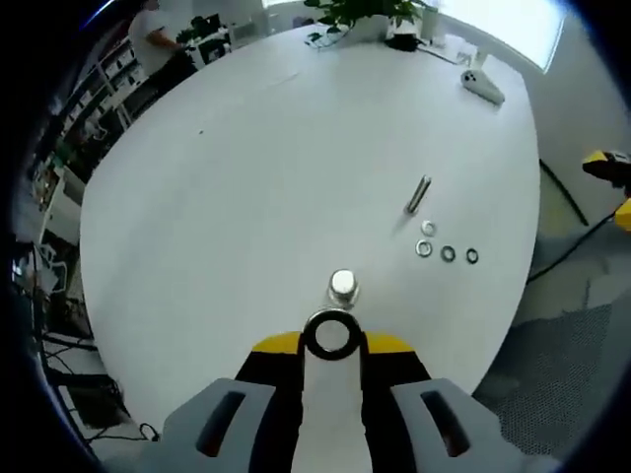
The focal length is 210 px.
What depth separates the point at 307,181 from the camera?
24.9 cm

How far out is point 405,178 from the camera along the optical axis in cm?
24.4

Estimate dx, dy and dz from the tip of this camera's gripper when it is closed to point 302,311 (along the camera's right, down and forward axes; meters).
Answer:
(-0.023, 0.019, 0.071)

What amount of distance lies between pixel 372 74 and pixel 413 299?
0.47m

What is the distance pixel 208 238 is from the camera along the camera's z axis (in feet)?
0.75

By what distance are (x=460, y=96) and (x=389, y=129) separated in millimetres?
289

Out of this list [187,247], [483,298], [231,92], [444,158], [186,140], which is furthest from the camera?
[231,92]

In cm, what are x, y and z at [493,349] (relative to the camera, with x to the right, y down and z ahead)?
(19.1, 12.6, 16.1)

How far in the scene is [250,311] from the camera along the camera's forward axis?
19.7cm

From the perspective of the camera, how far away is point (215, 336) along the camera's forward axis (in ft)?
0.62

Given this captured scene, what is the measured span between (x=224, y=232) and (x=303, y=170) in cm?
12.5

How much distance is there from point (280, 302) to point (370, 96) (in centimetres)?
37.5

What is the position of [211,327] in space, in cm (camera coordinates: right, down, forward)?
(-13.0, 9.6, 19.1)

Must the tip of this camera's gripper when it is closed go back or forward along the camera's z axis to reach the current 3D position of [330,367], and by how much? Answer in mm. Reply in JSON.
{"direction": "forward", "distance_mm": 50}

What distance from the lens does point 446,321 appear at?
0.18 m

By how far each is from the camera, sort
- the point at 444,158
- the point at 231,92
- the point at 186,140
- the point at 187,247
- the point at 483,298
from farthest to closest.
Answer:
the point at 231,92
the point at 186,140
the point at 444,158
the point at 187,247
the point at 483,298

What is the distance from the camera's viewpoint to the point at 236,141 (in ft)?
0.95

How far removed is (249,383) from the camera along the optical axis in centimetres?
6.0

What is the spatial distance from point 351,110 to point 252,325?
34.3cm

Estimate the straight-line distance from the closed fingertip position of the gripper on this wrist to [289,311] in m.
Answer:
0.08

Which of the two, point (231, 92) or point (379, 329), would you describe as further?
point (231, 92)

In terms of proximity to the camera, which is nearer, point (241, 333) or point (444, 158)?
point (241, 333)

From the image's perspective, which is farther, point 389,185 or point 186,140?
point 186,140

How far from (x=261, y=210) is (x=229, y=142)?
0.16m

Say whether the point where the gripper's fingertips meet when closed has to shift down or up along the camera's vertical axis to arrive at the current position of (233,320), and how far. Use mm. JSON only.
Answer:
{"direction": "down", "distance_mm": 34}

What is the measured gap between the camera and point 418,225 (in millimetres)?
220

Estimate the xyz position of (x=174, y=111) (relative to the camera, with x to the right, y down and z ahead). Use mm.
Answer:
(-444, -370, 387)
